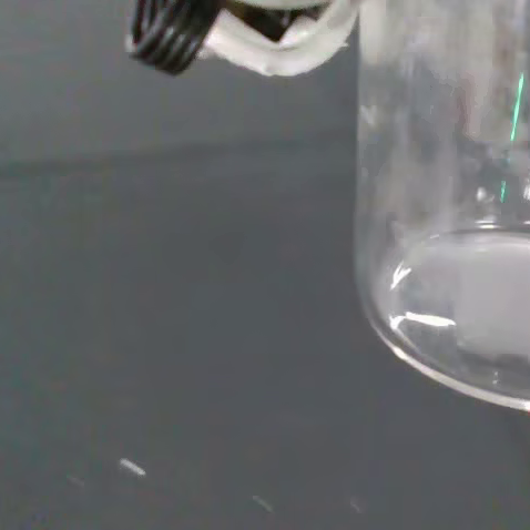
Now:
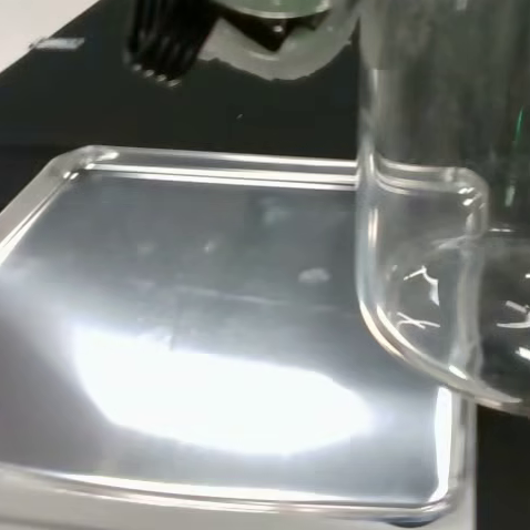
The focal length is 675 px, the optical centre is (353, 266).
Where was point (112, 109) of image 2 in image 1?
out of view
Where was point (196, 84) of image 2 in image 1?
out of view
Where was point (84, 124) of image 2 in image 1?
out of view
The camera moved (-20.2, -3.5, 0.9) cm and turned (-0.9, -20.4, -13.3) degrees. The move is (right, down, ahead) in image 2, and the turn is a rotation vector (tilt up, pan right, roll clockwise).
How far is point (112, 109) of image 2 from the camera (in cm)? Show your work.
In image 1: out of view, so can't triangulate
Depth by eye ≈ 49.0 cm
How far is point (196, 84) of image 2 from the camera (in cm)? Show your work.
In image 1: out of view, so can't triangulate
Depth by eye ≈ 52.0 cm
